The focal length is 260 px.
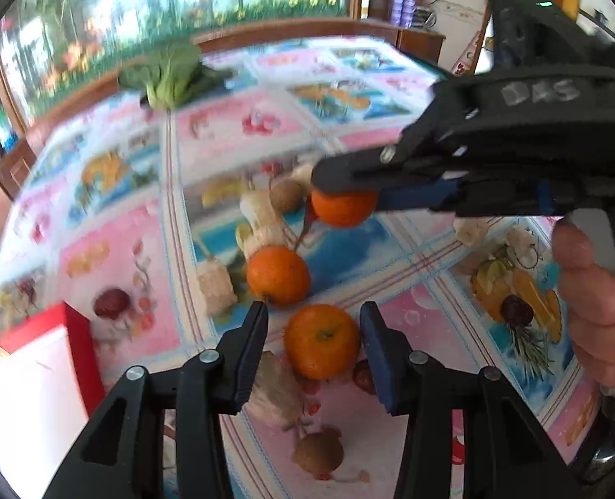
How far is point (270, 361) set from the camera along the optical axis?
0.102 meters

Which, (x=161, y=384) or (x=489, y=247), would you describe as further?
(x=489, y=247)

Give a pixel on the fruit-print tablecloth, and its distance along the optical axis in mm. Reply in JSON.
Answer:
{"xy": [119, 257], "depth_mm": 153}

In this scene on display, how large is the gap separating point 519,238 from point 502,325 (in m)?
0.068

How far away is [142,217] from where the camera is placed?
17.1cm

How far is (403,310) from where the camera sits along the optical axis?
0.441ft

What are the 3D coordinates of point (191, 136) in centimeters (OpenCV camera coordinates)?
(-12.1, -11.6, 22.9)

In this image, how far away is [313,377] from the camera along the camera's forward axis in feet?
0.339

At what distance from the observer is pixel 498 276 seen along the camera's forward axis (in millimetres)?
143

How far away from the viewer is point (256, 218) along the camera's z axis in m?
0.170

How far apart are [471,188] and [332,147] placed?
13.0 cm

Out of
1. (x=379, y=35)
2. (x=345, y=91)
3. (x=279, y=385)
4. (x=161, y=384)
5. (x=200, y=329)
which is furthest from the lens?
(x=379, y=35)

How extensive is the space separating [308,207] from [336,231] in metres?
0.027

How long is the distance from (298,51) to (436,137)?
1.504ft

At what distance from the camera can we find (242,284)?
0.144 m

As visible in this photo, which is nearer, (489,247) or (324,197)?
(324,197)

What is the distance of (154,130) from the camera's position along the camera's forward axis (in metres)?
0.246

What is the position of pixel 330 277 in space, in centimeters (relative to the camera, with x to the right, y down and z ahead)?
(1.3, 1.6, 14.6)
